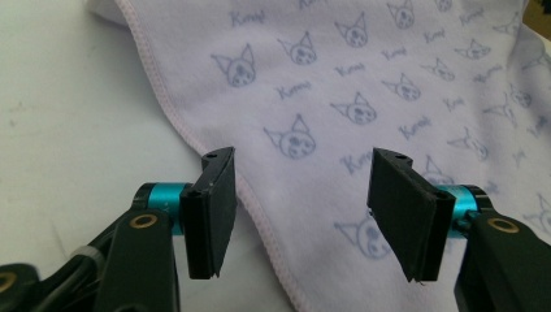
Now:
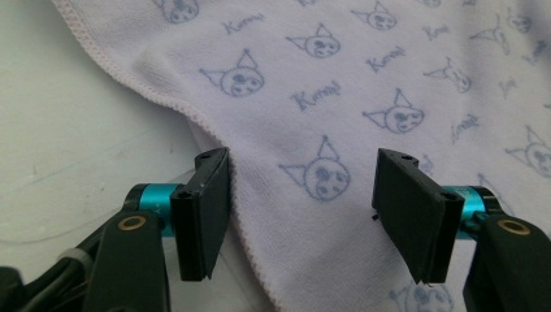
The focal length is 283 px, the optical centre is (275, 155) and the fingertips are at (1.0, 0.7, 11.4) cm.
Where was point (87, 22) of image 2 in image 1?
[169, 88]
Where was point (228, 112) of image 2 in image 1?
[288, 172]
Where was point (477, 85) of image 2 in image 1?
[493, 154]
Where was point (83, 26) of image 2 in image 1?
[165, 91]
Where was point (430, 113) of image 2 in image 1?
[458, 180]
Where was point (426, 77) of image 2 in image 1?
[450, 145]
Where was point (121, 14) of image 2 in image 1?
[195, 81]
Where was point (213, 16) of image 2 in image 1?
[268, 81]
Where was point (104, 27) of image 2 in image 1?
[181, 92]
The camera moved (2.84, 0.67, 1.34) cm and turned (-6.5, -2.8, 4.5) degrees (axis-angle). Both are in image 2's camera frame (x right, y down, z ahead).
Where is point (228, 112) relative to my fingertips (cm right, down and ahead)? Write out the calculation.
Match in image 1: (288, 172)
Lens distortion: small
Without the rotation = (288, 172) rotated by (6.5, 2.8, -4.5) degrees = (302, 138)
Disparity in x = 302 - 228 = 74 px
Pixels from centre = 302 - 275 = 27 px
Depth = (focal length * move right - pixels from centre * move ahead) / disparity = (283 * 2.84 - 27 * 1.34) / 74 = (803.72 - 36.18) / 74 = 767.54 / 74 = 10.4 cm
Right of the camera = (x - centre x) * depth / focal length = (228 - 275) * 10.4 / 283 = -1.7 cm
Down from the camera = (y - centre y) * depth / focal length = (112 - 155) * 10.4 / 283 = -1.6 cm
From the fingertips = (right, down, depth) - fingertips = (-1.7, -1.6, 10.4) - (1.0, 0.7, 11.4) = (-2.7, -2.3, -1.0) cm
Would the fingertips close on that exact spot? no
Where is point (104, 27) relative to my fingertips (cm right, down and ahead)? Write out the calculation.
Match in image 1: (181, 92)
Lens distortion: small
Without the rotation = (181, 92) rotated by (6.5, 2.8, -4.5) degrees = (188, 66)
Disparity in x = 188 - 104 = 84 px
Pixels from centre = 188 - 275 = -87 px
Depth = (focal length * move right - pixels from centre * move ahead) / disparity = (283 * 2.84 - (-87) * 1.34) / 84 = (803.72 - (-116.58)) / 84 = 920.3 / 84 = 11.0 cm
Right of the camera = (x - centre x) * depth / focal length = (104 - 275) * 11.0 / 283 = -6.6 cm
Down from the camera = (y - centre y) * depth / focal length = (27 - 155) * 11.0 / 283 = -5.0 cm
From the fingertips = (right, down, depth) - fingertips = (-6.6, -5.0, 11.0) - (1.0, 0.7, 11.4) = (-7.6, -5.7, -0.4) cm
Would the fingertips close on that exact spot? no
